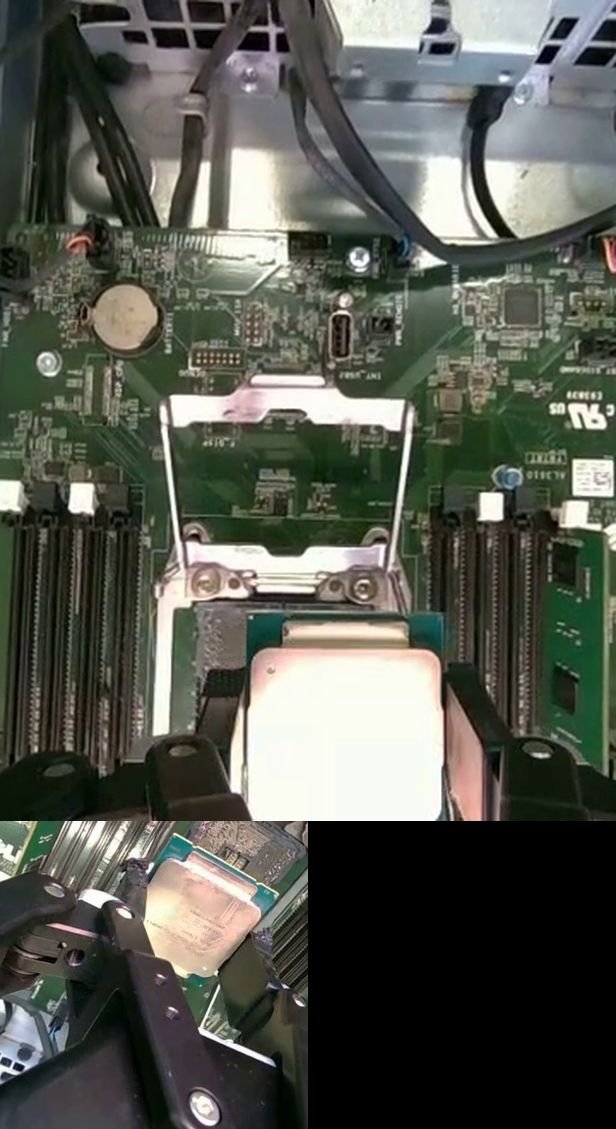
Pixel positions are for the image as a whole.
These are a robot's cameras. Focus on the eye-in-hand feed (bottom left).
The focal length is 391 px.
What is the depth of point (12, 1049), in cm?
28.9
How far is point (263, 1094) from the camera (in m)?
0.081
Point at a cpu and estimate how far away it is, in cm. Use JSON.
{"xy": [201, 915], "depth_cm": 14.3}
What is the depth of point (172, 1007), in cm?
8.0
